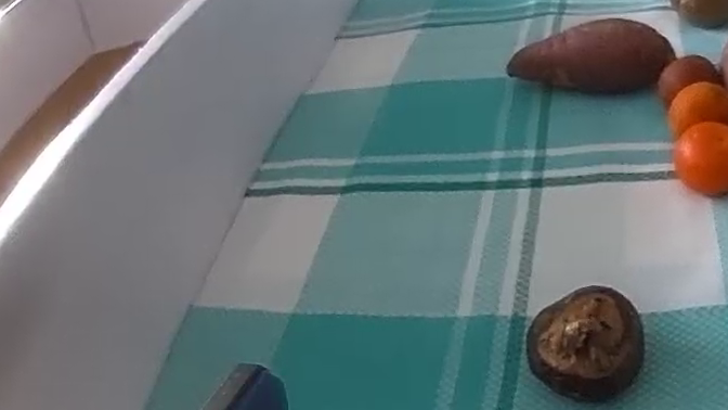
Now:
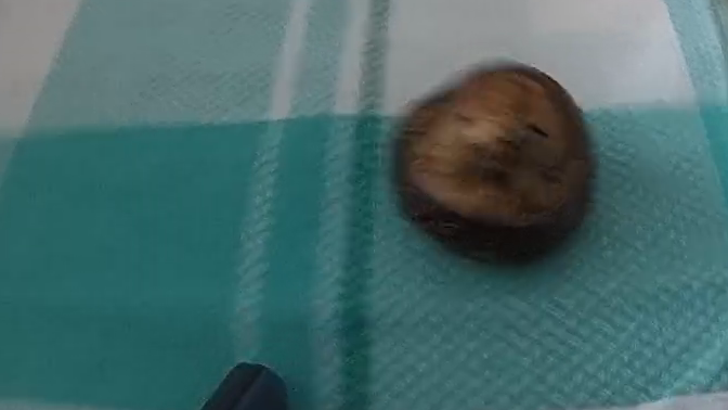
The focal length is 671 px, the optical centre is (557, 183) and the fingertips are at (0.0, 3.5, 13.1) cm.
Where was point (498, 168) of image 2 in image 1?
[581, 347]
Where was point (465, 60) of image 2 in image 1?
[574, 285]
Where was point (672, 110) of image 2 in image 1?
[710, 310]
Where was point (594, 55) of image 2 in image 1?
[663, 277]
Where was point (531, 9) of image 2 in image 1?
[626, 246]
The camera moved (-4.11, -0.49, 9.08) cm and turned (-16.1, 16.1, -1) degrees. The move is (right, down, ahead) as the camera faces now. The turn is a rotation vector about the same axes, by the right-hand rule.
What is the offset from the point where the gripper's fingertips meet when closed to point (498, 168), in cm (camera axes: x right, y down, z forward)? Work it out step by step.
In image 1: (581, 347)
Lens distortion: small
Corrected for the turn = (581, 347) rotated by (16.1, -16.1, 1) degrees = (389, 155)
Shift in x = 389 - 498 = -109 px
Pixels from centre = 389 - 557 = -168 px
Depth = (focal length * move right - pixels from centre * move ahead) / shift = (671 * (-4.11) - (-168) * 9.08) / (-109) = (-2757.81 - (-1525.44)) / (-109) = -1232.37 / (-109) = 11.3 cm
Right of the camera = (x - centre x) * depth / focal length = (498 - 557) * 11.3 / 671 = -1.0 cm
Down from the camera = (y - centre y) * depth / focal length = (168 - 183) * 11.3 / 671 = -0.3 cm
From the fingertips = (right, down, depth) - fingertips = (-1.0, -0.3, 11.3) - (0.0, 3.5, 13.1) = (-1.0, -3.8, -1.8) cm
Would closing now pinch that exact spot? no
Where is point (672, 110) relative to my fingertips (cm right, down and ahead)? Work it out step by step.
In image 1: (710, 310)
Lens distortion: small
Corrected for the turn = (710, 310) rotated by (16.1, -16.1, 1) degrees = (516, 119)
Shift in x = 516 - 672 = -156 px
Pixels from centre = 516 - 557 = -41 px
Depth = (focal length * move right - pixels from centre * move ahead) / shift = (671 * (-4.11) - (-41) * 9.08) / (-156) = (-2757.81 - (-372.28)) / (-156) = -2385.53 / (-156) = 15.3 cm
Right of the camera = (x - centre x) * depth / focal length = (672 - 557) * 15.3 / 671 = 2.6 cm
Down from the camera = (y - centre y) * depth / focal length = (110 - 183) * 15.3 / 671 = -1.7 cm
From the fingertips = (right, down, depth) - fingertips = (2.6, -1.7, 15.3) - (0.0, 3.5, 13.1) = (2.6, -5.2, 2.2) cm
Would closing now pinch that exact spot? no
